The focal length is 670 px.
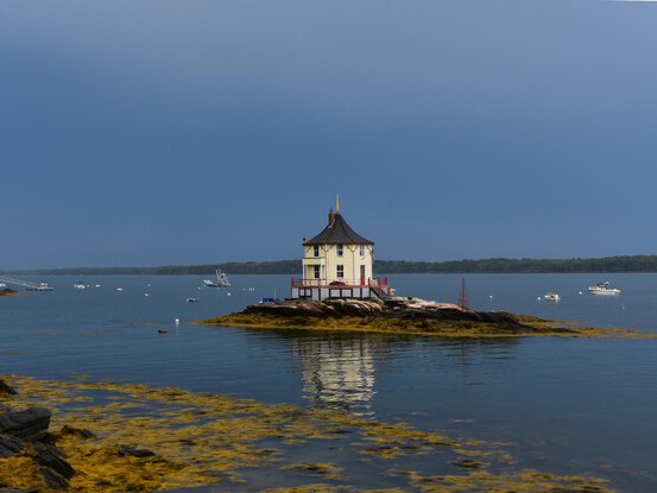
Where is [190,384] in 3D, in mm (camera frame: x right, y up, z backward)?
(-8208, -8228, -39924)

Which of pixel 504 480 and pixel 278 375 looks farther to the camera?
pixel 278 375

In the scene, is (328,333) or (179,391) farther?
(328,333)

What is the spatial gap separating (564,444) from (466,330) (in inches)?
1797

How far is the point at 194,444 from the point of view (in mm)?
25153

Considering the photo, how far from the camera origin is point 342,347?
192 ft

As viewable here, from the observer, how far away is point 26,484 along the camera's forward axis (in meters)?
19.0

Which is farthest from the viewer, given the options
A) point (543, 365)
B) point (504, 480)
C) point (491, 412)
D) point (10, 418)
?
point (543, 365)

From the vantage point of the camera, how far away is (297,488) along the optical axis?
19.9 meters

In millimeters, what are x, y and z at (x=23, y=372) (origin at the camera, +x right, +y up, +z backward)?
(-20734, -8572, -45746)

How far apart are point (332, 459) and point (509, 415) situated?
10886mm

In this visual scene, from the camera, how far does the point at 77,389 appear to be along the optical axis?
38267mm

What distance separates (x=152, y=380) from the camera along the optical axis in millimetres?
41542

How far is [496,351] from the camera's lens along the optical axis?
55222mm

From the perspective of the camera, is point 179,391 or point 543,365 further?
point 543,365

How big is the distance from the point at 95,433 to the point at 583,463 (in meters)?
18.6

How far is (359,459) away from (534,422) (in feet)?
32.2

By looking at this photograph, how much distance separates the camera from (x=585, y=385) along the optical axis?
3836 centimetres

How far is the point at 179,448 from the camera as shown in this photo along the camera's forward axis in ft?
80.8

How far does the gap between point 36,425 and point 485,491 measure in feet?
51.8

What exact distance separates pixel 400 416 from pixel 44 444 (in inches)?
583

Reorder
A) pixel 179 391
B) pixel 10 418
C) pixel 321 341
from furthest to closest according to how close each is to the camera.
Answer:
pixel 321 341
pixel 179 391
pixel 10 418

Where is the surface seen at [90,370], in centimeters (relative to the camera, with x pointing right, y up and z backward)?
(-1645, -857, -4653)
